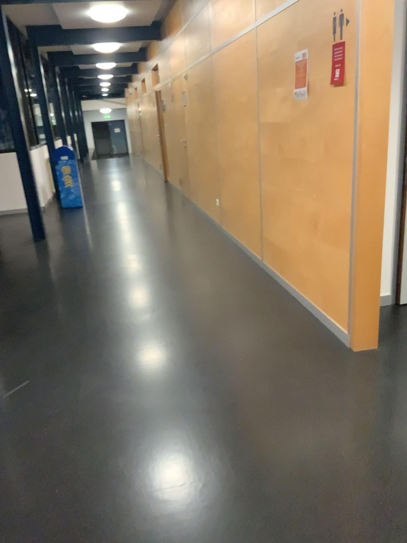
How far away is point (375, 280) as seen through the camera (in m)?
2.58

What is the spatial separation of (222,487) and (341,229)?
1.56m

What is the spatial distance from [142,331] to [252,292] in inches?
40.7

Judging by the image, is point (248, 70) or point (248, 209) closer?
point (248, 70)

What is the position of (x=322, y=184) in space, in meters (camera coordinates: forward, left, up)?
(2.82, -0.74, 0.50)

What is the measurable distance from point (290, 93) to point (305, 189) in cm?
66

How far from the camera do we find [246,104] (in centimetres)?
407

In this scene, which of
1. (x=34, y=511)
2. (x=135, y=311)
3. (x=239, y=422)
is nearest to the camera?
(x=34, y=511)

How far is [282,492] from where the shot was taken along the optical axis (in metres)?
1.76

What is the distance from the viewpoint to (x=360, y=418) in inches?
84.9

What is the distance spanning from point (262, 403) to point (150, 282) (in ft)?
6.89

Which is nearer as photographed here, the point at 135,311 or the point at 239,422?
the point at 239,422

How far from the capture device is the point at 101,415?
2309 mm

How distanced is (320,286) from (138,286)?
1.73m

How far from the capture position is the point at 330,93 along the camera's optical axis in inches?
101

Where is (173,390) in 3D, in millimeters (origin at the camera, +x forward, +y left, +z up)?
(2486, 158, -684)

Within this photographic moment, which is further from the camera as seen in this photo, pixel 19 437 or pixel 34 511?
pixel 19 437

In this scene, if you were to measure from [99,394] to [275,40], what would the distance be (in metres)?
2.65

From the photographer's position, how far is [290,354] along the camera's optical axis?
276 centimetres

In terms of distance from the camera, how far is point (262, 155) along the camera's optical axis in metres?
3.80

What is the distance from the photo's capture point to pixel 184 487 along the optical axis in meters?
1.82

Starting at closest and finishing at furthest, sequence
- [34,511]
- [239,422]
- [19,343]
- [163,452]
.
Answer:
[34,511] < [163,452] < [239,422] < [19,343]

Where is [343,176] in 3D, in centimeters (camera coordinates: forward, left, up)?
(254, -79, 50)
